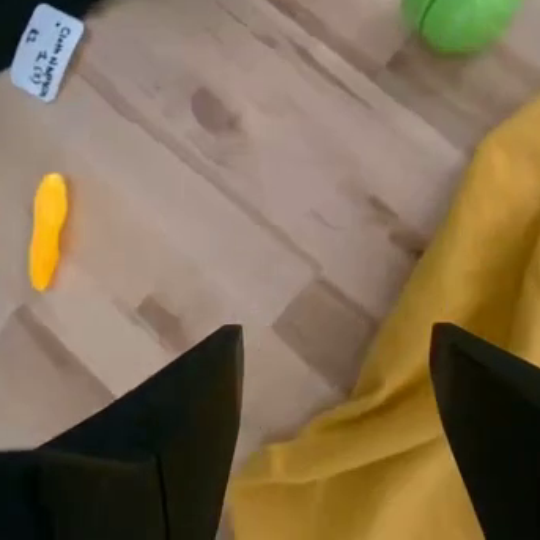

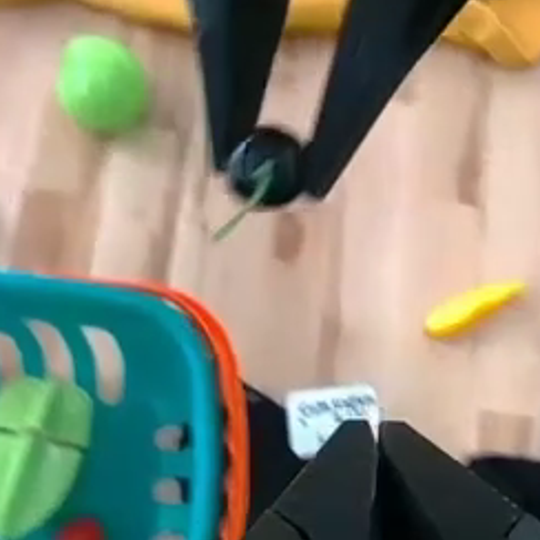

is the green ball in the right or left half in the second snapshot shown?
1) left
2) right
1) left
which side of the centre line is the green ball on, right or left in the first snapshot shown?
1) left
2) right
2) right
